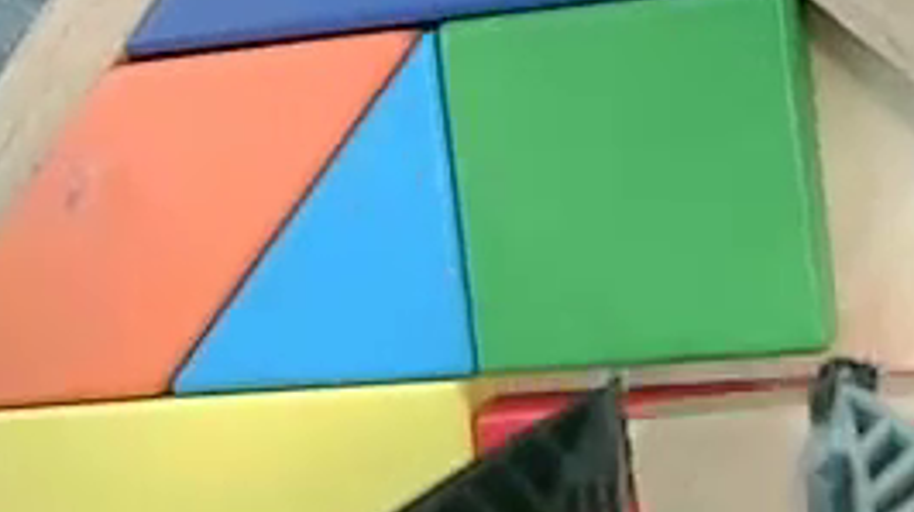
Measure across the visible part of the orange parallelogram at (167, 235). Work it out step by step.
True size ≈ 2.5 cm
Edges: (52, 152), (236, 285)
Size in the image = √((236 − 52)² + (285 − 152)²) = 227 px
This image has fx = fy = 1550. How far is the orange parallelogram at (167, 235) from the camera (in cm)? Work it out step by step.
Distance from the camera = focal length × true size ÷ size in the image = 1550 × 2.5 ÷ 227 = 17.1 cm
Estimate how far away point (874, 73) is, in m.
0.150
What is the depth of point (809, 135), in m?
0.147
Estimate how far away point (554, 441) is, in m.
0.123
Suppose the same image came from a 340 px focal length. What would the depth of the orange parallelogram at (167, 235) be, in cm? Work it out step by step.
Distance from the camera = focal length × true size ÷ size in the image = 340 × 2.5 ÷ 227 = 3.7 cm
